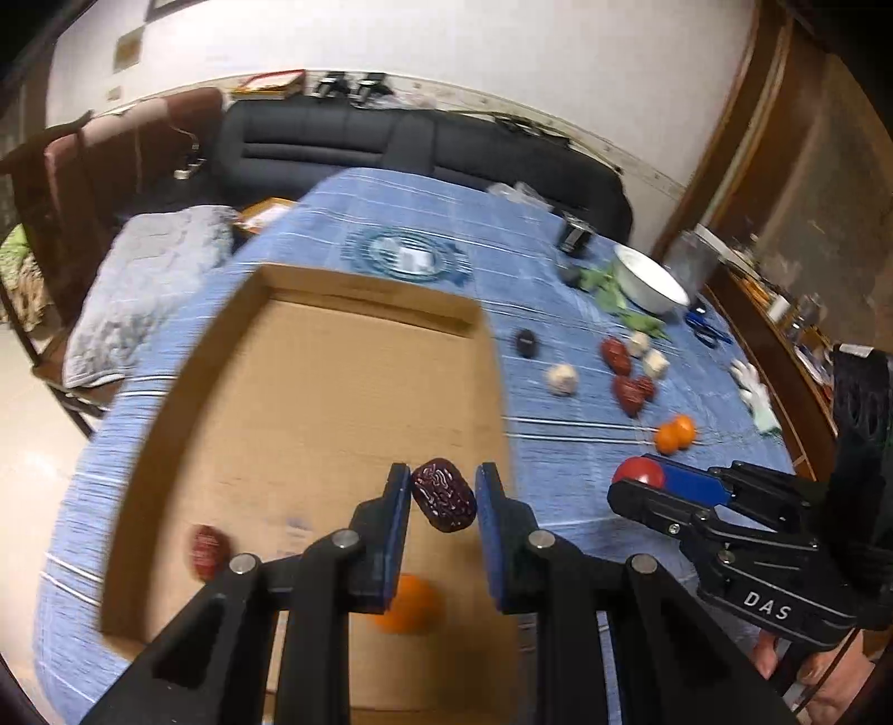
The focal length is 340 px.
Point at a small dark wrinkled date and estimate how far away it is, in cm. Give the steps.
Position in the image: (441, 492)
Opposite edges: (422, 511), (465, 482)
Size in pixels = √((465 − 422)² + (511 − 482)²) = 52 px
True size ≈ 1.8 cm
Depth = focal length × true size / size in pixels = 340 × 1.8 / 52 = 11.8 cm
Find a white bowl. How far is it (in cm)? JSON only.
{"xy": [643, 280], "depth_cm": 42.1}
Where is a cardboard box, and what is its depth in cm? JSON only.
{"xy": [321, 378], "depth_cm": 23.2}
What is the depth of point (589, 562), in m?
0.07
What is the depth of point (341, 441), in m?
0.21
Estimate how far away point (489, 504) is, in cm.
9.4
